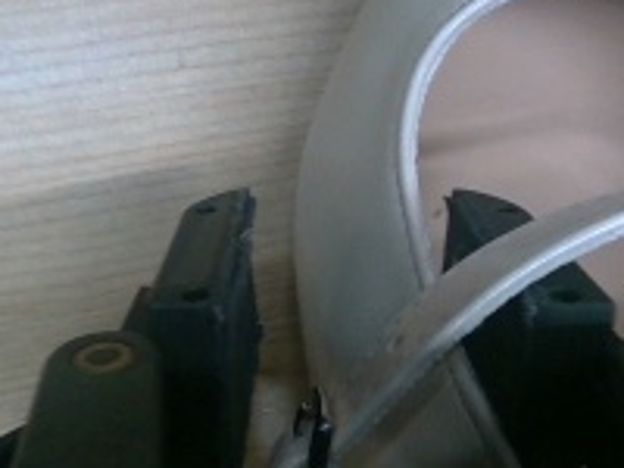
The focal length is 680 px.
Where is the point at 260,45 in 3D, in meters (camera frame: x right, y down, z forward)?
(-0.010, -0.037, 0.132)

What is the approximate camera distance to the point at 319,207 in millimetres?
102

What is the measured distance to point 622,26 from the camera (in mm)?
135

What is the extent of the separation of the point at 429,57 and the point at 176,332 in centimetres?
5.2

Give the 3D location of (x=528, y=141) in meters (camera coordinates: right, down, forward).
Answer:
(0.043, -0.018, 0.135)

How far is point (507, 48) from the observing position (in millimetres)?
132

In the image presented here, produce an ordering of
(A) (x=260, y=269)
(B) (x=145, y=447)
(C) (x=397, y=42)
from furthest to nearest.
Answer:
(A) (x=260, y=269) → (C) (x=397, y=42) → (B) (x=145, y=447)

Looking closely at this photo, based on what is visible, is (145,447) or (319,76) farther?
(319,76)

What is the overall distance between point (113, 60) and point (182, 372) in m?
0.074

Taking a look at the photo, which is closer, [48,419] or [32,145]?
[48,419]

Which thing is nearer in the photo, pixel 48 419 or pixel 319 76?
pixel 48 419

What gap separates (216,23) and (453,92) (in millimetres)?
48

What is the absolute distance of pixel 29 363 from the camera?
0.120m

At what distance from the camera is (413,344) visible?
0.081 metres

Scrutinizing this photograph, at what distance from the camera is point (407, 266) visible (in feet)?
0.294

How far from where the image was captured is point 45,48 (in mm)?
125

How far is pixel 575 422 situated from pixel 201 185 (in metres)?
0.078

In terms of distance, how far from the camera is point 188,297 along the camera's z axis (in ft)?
0.252

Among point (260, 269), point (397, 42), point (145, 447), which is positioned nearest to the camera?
point (145, 447)

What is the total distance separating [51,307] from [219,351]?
59mm

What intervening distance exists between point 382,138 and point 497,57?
5.0cm

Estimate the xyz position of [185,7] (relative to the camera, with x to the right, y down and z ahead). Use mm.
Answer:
(-25, -44, 130)

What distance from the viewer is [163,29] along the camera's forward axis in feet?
0.423
